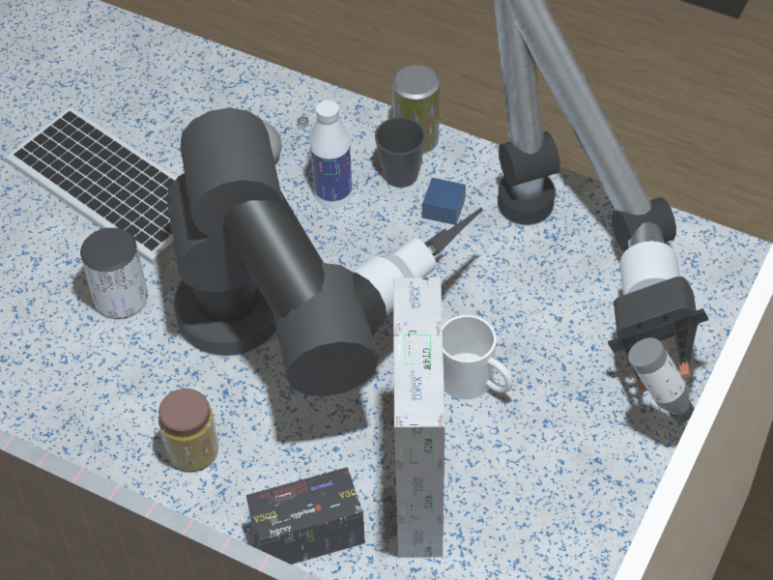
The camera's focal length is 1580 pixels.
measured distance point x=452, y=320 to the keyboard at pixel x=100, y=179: 0.58 m
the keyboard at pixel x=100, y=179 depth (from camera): 2.26 m
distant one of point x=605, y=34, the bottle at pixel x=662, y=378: point x=605, y=34
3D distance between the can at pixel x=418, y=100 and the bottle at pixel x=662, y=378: 0.57 m
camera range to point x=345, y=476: 1.89 m
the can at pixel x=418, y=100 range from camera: 2.20 m
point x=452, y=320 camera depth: 2.01 m
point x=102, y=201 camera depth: 2.23 m
